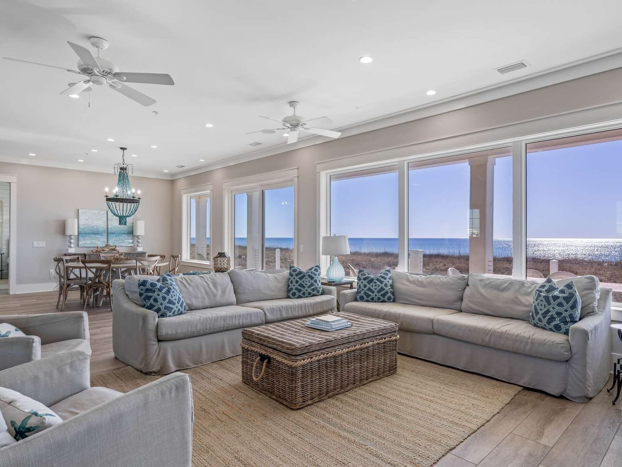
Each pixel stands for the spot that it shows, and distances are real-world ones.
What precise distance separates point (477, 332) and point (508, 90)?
2622 mm

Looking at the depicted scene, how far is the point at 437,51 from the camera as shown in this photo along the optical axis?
3.49m

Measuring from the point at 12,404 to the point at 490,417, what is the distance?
8.80 feet

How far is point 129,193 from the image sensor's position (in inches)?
327

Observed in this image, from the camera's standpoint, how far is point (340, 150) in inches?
239

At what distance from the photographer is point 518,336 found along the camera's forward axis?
319 centimetres

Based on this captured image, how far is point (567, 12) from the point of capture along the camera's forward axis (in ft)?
9.46

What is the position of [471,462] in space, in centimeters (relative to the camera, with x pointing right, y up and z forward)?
(88, -126, 214)

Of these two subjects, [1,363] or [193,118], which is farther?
[193,118]

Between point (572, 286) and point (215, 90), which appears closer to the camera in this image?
point (572, 286)

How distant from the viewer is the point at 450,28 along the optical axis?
10.2 ft

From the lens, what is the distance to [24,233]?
837 centimetres

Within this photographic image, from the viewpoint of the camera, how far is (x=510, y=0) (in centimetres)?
275

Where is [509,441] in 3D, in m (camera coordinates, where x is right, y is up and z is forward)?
(1.21, -1.26, 2.36)

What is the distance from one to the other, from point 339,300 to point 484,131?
2.65m

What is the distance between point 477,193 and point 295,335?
9.63 ft

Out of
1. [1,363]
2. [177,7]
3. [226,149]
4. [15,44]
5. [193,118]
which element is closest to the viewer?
[1,363]

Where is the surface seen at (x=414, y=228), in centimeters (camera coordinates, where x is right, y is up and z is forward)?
(141, 7, 534)

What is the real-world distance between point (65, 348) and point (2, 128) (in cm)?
507

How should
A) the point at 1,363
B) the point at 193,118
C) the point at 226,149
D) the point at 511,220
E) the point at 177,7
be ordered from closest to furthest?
the point at 1,363
the point at 177,7
the point at 511,220
the point at 193,118
the point at 226,149

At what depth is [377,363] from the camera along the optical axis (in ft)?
11.2

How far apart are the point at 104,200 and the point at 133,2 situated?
7.73m

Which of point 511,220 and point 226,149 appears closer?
point 511,220
